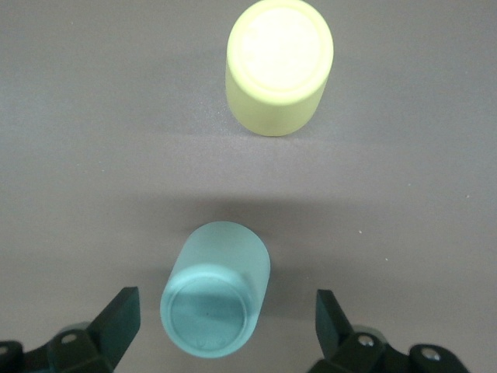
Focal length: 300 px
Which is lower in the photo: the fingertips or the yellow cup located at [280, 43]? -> The fingertips.
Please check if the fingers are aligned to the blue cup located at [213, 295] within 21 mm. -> Yes.
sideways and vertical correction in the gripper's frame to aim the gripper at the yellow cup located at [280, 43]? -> 3 cm right and 14 cm up.
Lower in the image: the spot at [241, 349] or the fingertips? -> The spot at [241, 349].
